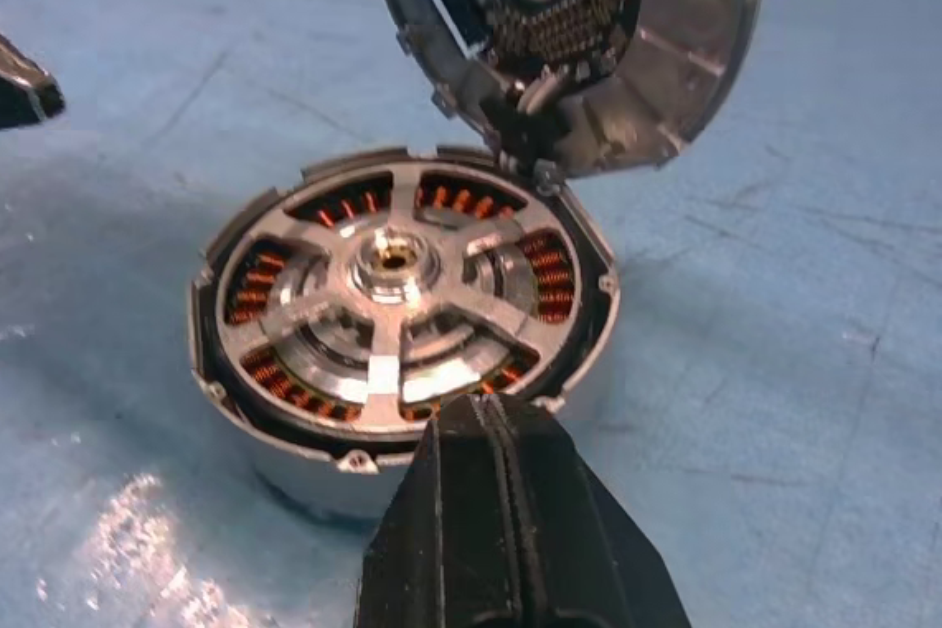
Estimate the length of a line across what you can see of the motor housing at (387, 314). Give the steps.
Real span ≈ 9.1 cm
Edge pixels: (223, 415), (577, 199)
Span in pixels = √((577 − 223)² + (415 − 199)²) = 415 px
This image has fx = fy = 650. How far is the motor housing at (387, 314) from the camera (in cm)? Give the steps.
Distance = focal length × real span ÷ span in pixels = 650 × 9.1 ÷ 415 = 14.3 cm
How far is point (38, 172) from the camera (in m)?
0.234
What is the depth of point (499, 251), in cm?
14.7
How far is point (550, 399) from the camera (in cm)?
12.3
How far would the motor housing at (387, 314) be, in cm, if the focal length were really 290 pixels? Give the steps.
Distance = focal length × real span ÷ span in pixels = 290 × 9.1 ÷ 415 = 6.4 cm
